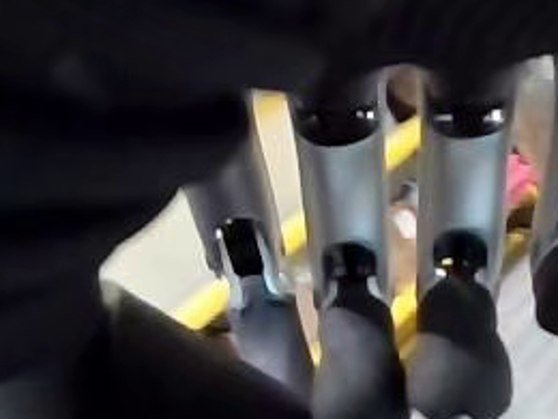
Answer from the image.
distance from camera to the point at (162, 368): 11 cm
distance from camera to the point at (471, 132): 12 cm
distance from camera to the point at (222, 147): 7 cm
distance from camera to the point at (357, 379): 11 cm
distance from camera to the point at (198, 400): 11 cm
